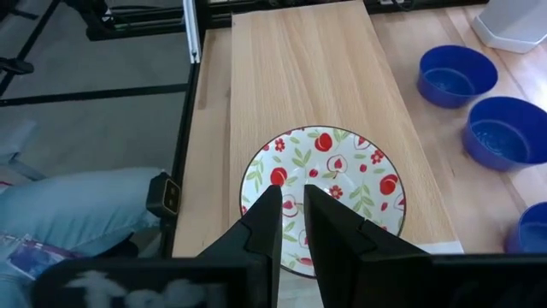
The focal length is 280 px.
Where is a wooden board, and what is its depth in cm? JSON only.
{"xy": [312, 77], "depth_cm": 33.6}
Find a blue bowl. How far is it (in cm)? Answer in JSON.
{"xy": [458, 73], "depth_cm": 50.2}
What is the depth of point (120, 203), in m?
0.65
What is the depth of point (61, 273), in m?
0.04
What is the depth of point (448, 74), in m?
0.51
